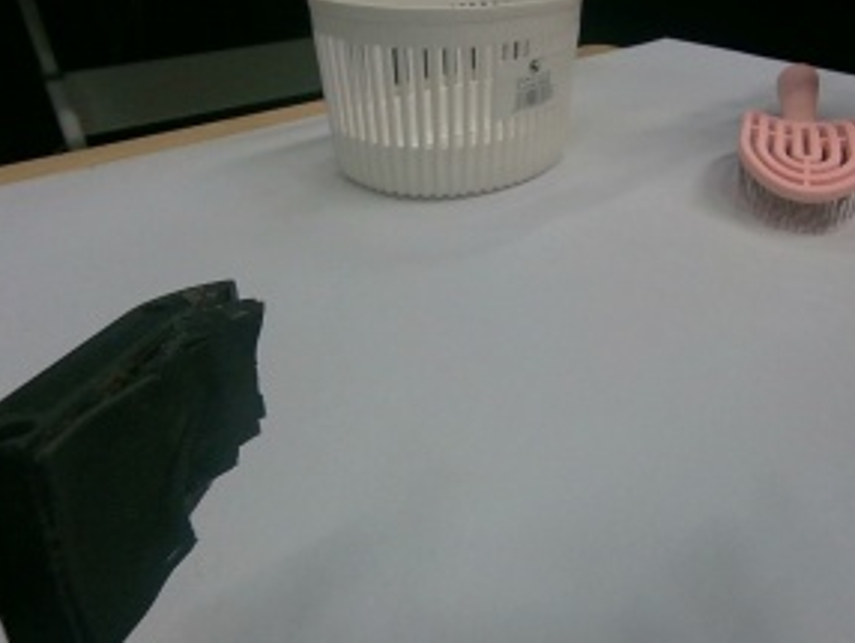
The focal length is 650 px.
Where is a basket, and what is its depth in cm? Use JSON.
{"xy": [446, 46], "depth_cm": 31.5}
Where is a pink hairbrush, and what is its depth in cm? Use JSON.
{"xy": [811, 160], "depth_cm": 34.4}
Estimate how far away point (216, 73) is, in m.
1.757
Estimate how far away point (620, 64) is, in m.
0.644
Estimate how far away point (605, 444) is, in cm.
21.0
